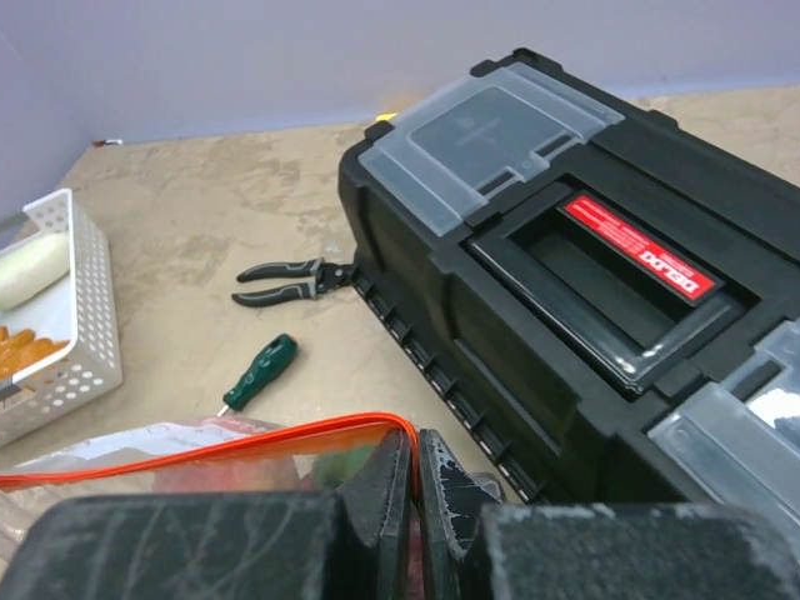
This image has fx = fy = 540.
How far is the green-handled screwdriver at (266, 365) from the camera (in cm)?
52.0
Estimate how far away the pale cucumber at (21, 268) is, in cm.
64.1
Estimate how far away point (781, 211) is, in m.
0.26
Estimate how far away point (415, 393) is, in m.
0.49
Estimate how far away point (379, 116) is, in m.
0.77
